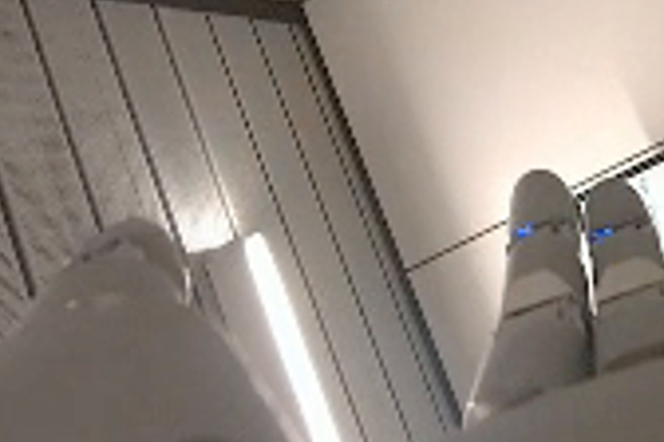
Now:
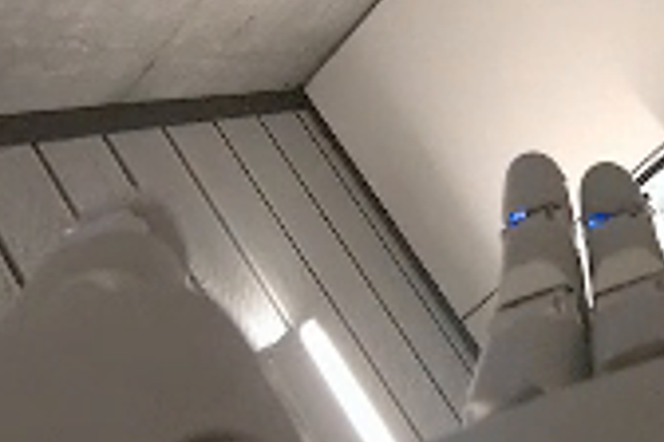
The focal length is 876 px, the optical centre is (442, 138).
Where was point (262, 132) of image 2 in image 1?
[252, 36]
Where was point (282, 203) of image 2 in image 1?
[256, 112]
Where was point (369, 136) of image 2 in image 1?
[356, 68]
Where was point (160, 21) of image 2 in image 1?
out of view
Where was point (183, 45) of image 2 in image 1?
out of view
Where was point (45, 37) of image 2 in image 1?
out of view
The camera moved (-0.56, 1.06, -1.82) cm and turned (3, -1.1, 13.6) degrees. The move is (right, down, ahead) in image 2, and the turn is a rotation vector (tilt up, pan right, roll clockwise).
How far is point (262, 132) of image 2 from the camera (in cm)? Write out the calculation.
Same point in image 1: (252, 36)
Lens distortion: small, but non-square pixels can throw off triangulation
Estimated depth ≈ 255.9 cm
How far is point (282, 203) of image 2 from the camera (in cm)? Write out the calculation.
Same point in image 1: (256, 112)
Lens distortion: small
Without the rotation = (256, 112) rotated by (-3, 1.1, -13.6) degrees = (278, 200)
Shift in x = 278 - 282 = -4 px, too small to triangulate
Estimated depth ≈ 243.5 cm
